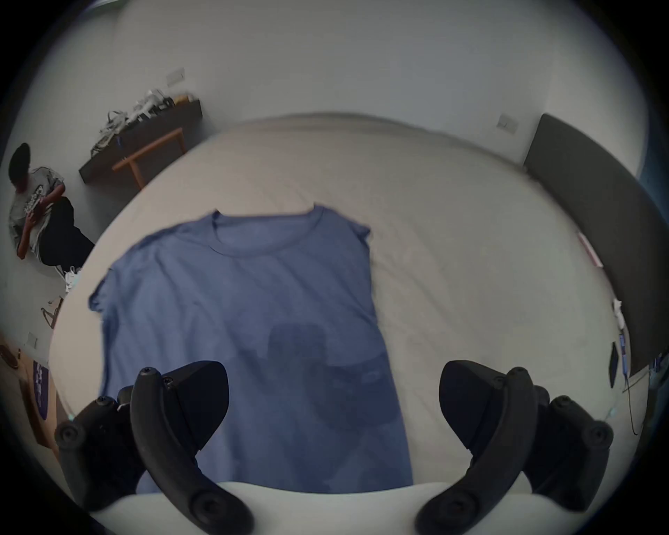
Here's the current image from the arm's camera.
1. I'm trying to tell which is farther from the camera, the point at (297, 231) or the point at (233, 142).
The point at (233, 142).
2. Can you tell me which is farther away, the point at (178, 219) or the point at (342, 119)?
The point at (342, 119).
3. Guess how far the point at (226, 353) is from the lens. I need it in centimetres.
17.8 cm.
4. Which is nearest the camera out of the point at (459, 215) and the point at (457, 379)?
The point at (457, 379).
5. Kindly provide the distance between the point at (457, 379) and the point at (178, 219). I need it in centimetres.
47.4 cm.
